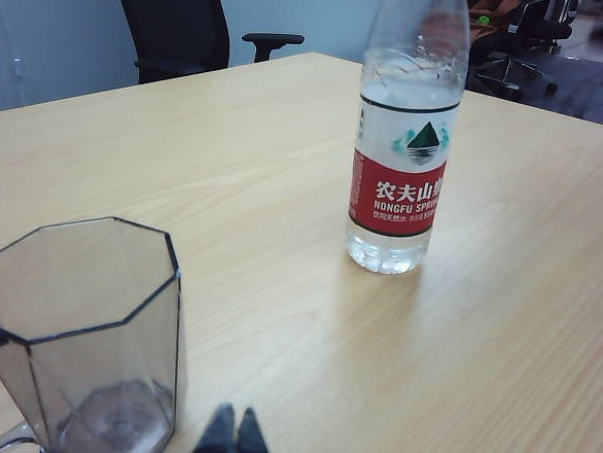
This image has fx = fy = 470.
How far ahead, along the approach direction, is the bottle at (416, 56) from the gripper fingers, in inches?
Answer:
8.6 in more.
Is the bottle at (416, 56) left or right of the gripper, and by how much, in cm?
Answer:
It's 8.3 cm right.
